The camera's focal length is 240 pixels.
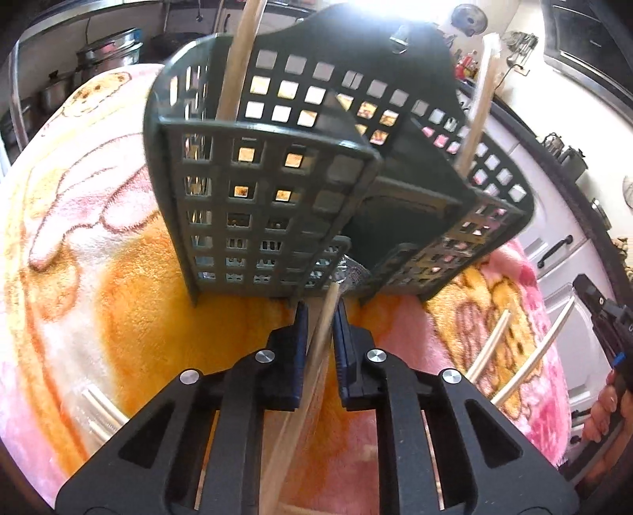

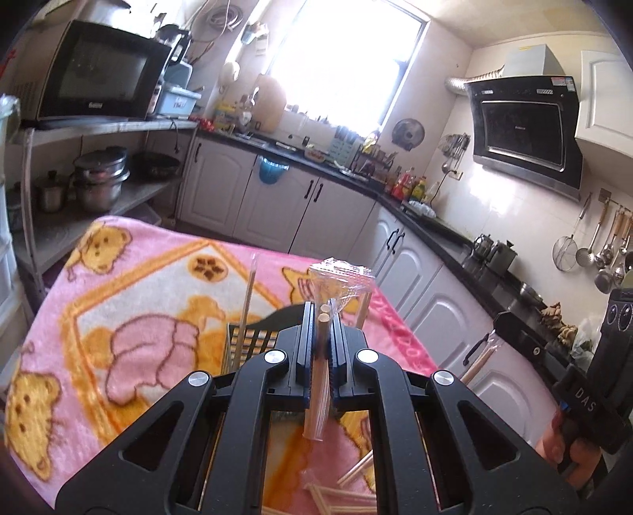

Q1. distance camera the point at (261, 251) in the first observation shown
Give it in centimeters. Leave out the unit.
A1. 10.0

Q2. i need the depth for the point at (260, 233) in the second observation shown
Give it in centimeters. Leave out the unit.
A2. 161.1

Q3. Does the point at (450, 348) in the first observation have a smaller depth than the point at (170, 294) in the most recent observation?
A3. Yes.

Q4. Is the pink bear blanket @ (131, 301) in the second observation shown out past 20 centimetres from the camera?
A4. Yes.

